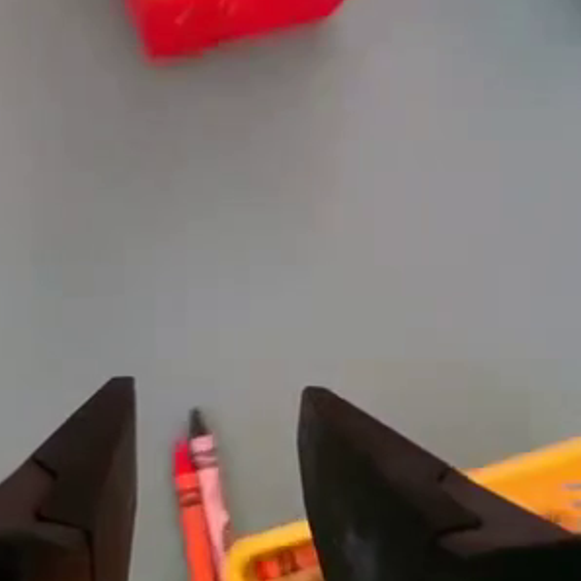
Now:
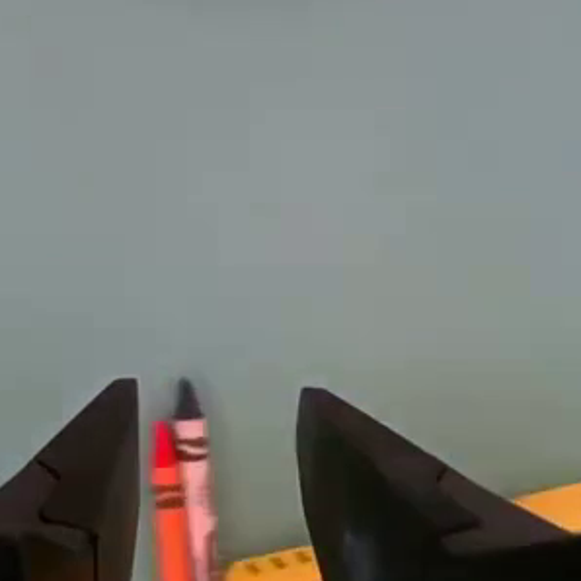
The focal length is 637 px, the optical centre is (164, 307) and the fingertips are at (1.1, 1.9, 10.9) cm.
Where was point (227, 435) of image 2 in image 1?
[231, 447]
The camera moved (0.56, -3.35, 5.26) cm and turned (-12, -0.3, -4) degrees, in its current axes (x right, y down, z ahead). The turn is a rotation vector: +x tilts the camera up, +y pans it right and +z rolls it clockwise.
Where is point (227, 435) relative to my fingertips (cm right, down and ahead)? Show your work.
Match in image 1: (231, 447)
Lens distortion: small
With the camera's turn undone = (231, 447) rotated by (12, 0.3, 4) degrees = (228, 316)
Parallax in y = 316 - 435 = -119 px
Pixels from centre = 316 - 307 = 9 px
Depth = (focal length × move down - pixels from centre × move ahead) / parallax = (637 × (-3.35) - 9 × 5.26) / (-119) = (-2133.95 - 47.34) / (-119) = -2181.29 / (-119) = 18.3 cm
Right of the camera = (x - centre x) × depth / focal length = (227 - 164) × 18.3 / 637 = 1.8 cm
Down from the camera = (y - centre y) × depth / focal length = (435 - 307) × 18.3 / 637 = 3.7 cm
From the fingertips = (right, down, depth) - fingertips = (1.8, 3.7, 18.3) - (1.1, 1.9, 10.9) = (0.7, 1.8, 7.4) cm
If I closed now, would that point be between the fingertips? no
